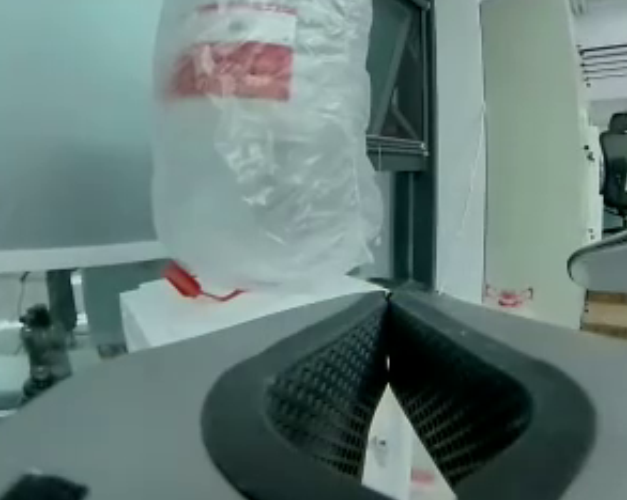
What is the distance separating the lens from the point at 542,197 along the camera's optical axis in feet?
3.943

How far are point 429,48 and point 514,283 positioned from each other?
1.318 m

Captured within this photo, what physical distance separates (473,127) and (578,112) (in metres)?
0.508

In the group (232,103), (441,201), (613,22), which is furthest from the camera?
(613,22)

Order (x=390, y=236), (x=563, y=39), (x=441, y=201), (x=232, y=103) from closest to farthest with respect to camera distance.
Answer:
(x=232, y=103) → (x=563, y=39) → (x=441, y=201) → (x=390, y=236)

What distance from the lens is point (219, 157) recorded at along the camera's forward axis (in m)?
0.284

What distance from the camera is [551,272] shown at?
1245mm

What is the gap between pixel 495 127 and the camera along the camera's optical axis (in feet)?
4.232

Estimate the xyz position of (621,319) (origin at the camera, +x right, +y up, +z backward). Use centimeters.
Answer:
(195.7, -63.8, -164.2)

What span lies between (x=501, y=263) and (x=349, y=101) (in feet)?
4.591

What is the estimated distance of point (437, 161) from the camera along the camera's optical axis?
1550 millimetres

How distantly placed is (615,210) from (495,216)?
6.682ft

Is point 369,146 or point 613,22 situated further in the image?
point 613,22

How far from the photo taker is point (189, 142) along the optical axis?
0.297m

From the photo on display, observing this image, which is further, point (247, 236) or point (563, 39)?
point (563, 39)

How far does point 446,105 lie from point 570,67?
2.146ft

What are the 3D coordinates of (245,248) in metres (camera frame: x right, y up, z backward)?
(-0.065, 0.000, -0.322)

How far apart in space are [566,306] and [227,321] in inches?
58.09

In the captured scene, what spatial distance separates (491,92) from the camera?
126.1 centimetres

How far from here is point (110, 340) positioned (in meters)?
0.862

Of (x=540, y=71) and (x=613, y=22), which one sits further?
(x=613, y=22)

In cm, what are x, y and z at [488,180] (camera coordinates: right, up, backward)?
(83.6, 29.7, -137.9)

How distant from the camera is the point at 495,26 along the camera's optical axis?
114.8cm
